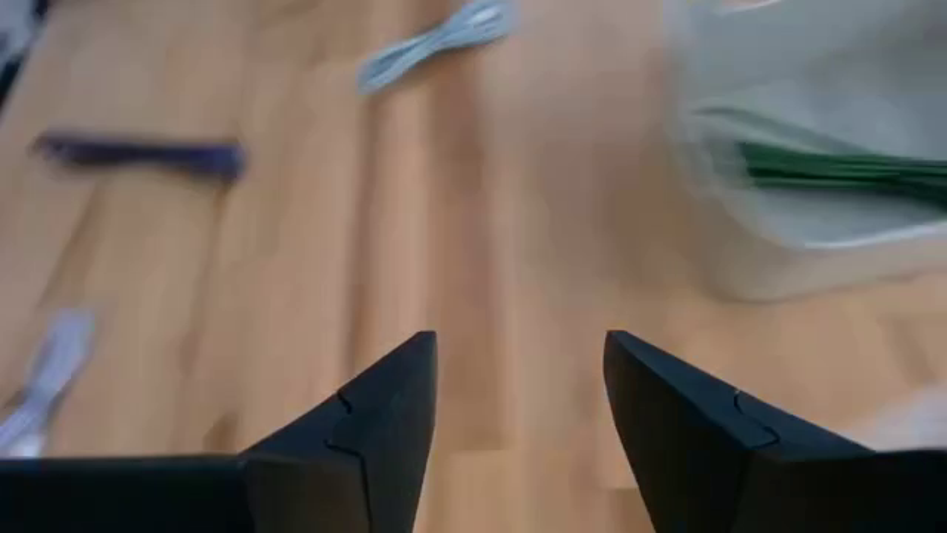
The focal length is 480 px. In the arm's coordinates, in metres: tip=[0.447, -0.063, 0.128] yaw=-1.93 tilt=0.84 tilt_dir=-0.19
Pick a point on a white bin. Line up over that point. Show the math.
White bin: at (823, 67)
Going straight down, the gripper lands at: (557, 431)
Offset right in the image ~ 0.163 m
Offset up in the image ~ 0.189 m
Image right, in the arm's axes = (cos(yaw), sin(yaw)) = (cos(-1.93), sin(-1.93)) = (-0.352, -0.936)
Image up, in the arm's axes = (-sin(yaw), cos(yaw)) = (0.936, -0.352)
Move = offset right * image right + offset up * image up = 0.163 * (-0.352, -0.936) + 0.189 * (0.936, -0.352) = (0.120, -0.219) m
Target = tip + move = (0.447, -0.063) + (0.120, -0.219) = (0.567, -0.282) m
Length of the move = sqrt(0.120**2 + (-0.219)**2) = 0.250 m
Lined up before moving (within 0.02 m)? 0.250 >= 0.02, so no
